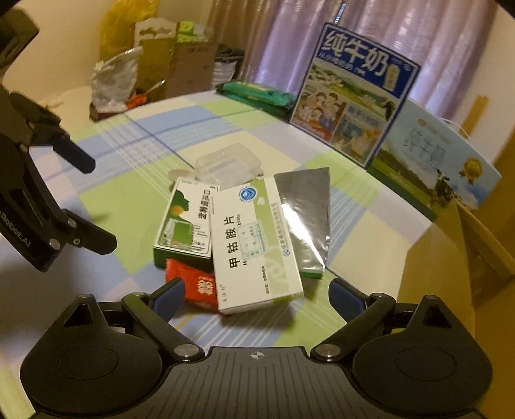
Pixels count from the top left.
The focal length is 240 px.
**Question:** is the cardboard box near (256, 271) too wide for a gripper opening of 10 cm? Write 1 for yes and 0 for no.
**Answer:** 0

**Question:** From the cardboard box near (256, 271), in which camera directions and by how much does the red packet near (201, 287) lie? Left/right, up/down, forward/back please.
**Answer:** left: 4.9 cm, down: 1.7 cm, forward: 0.9 cm

